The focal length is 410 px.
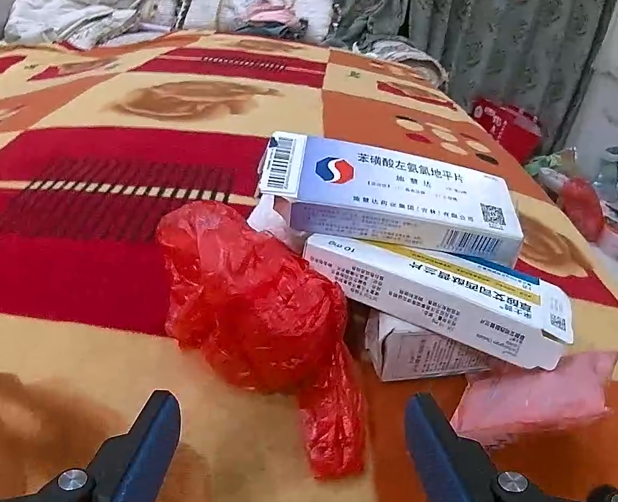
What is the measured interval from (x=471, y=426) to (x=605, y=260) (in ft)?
6.550

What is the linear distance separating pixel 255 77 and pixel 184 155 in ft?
1.095

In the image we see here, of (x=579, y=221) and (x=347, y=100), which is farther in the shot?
(x=579, y=221)

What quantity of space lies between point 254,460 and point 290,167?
4.94 inches

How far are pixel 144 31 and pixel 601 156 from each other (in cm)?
239.3

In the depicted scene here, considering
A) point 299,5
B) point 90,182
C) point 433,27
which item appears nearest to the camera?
point 90,182

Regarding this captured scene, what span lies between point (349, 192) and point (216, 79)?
472 millimetres

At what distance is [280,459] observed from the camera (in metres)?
0.140

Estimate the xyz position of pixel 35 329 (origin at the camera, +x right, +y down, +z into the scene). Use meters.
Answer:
(-0.128, 0.034, 0.161)

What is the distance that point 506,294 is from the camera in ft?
0.531

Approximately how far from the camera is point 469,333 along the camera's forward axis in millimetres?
160

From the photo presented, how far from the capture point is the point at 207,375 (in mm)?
165

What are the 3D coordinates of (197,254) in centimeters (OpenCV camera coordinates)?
(-4.0, 0.1, 14.5)

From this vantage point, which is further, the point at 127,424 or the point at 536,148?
the point at 536,148

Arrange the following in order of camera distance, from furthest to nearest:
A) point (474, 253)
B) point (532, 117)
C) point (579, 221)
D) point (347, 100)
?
point (532, 117)
point (579, 221)
point (347, 100)
point (474, 253)

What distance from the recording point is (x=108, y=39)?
4.429 ft

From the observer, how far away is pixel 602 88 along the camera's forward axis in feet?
6.051

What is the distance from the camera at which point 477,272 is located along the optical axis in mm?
176

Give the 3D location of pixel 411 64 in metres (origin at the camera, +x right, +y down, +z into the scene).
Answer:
(0.363, -0.668, 1.332)

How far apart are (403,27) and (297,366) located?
83.90 inches

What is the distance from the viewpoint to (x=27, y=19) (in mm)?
1150

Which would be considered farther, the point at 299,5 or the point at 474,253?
the point at 299,5

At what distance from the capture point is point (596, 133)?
75.37 inches
